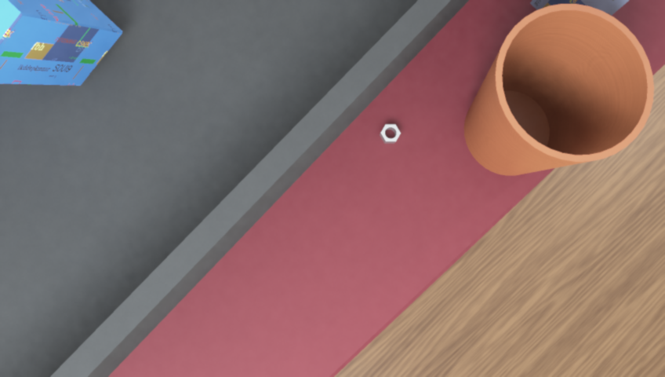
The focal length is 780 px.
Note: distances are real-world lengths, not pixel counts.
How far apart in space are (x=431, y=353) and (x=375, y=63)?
2.530 feet

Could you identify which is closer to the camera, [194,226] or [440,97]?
[194,226]

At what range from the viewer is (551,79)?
0.417m

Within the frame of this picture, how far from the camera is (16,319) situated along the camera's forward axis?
0.399m

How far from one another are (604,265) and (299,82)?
80.9 cm

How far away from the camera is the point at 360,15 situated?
17.42 inches

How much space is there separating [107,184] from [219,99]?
75 mm

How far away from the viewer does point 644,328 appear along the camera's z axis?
1104 mm

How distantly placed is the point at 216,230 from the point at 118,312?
5.4cm

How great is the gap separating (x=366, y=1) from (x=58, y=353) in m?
0.252

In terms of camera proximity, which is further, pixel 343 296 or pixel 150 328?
pixel 343 296

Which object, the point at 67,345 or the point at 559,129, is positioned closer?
the point at 67,345

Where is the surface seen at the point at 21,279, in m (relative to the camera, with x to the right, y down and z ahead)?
(-0.160, 0.047, 0.402)

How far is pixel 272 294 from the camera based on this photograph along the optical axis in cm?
41.6

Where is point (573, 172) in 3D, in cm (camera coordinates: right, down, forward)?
(34.9, -2.3, 113.2)

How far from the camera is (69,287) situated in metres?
0.404

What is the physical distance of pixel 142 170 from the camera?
417 millimetres

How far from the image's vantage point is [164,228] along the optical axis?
41.3 cm

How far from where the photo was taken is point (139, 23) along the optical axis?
1.410 feet

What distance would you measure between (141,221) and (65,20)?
0.366 ft

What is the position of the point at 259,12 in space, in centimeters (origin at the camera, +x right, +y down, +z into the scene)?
(-4.1, -9.8, 43.7)
